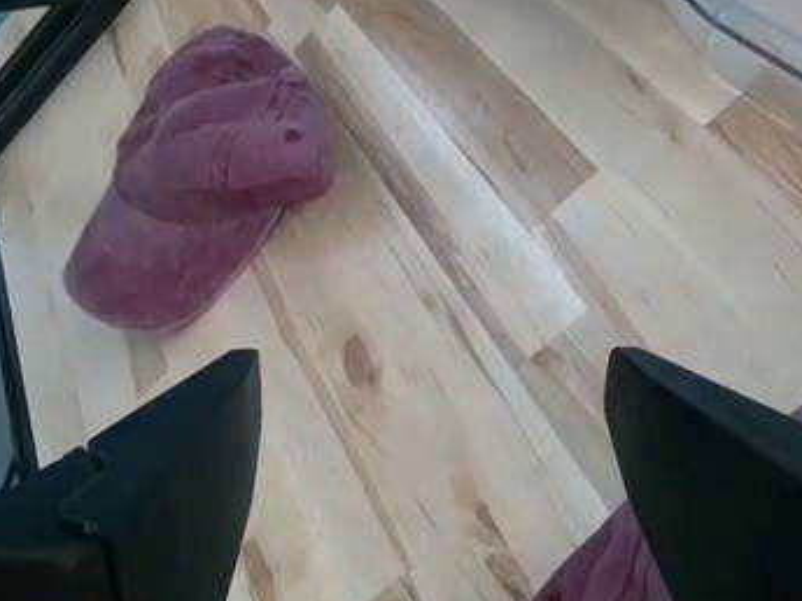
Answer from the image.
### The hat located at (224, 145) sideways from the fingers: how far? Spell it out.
Left by four inches

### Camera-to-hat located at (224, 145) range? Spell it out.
Sixteen inches

